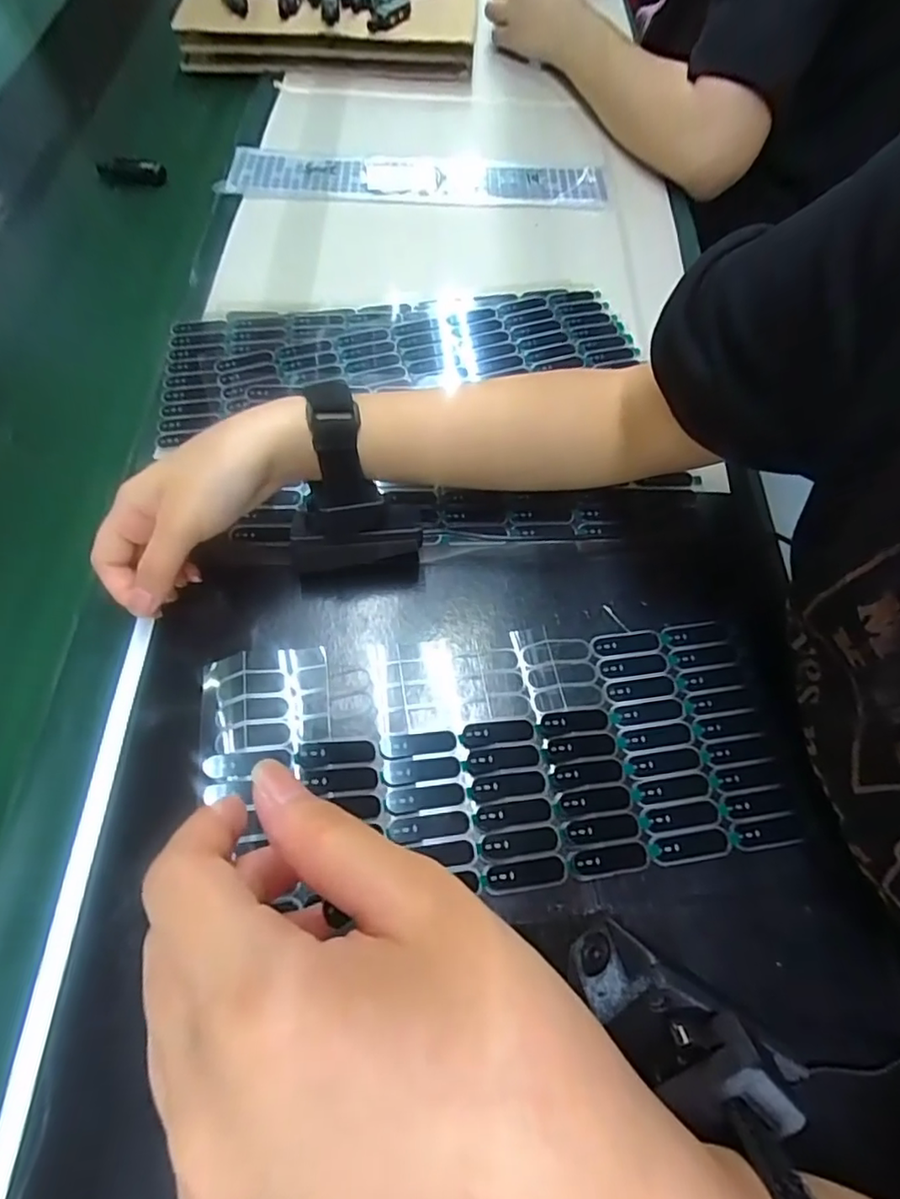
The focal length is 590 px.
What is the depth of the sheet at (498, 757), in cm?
29.8
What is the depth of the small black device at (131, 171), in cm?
52.2
